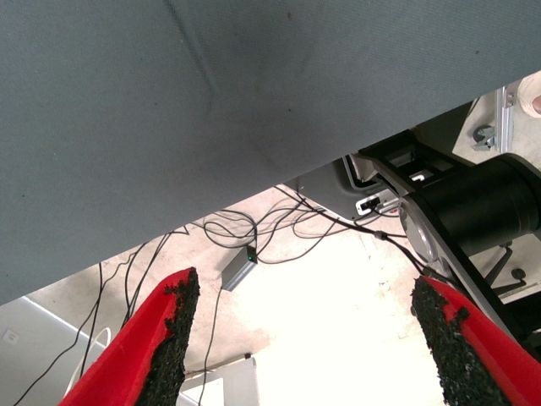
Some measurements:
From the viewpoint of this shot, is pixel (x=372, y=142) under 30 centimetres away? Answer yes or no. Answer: yes
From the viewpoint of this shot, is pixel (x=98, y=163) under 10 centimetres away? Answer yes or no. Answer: no
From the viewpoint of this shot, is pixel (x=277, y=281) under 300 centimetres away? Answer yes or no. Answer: yes
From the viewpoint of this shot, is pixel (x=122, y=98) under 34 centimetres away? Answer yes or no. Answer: yes
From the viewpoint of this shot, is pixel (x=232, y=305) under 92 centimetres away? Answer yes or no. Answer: no
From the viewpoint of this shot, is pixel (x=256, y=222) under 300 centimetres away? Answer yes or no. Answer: yes
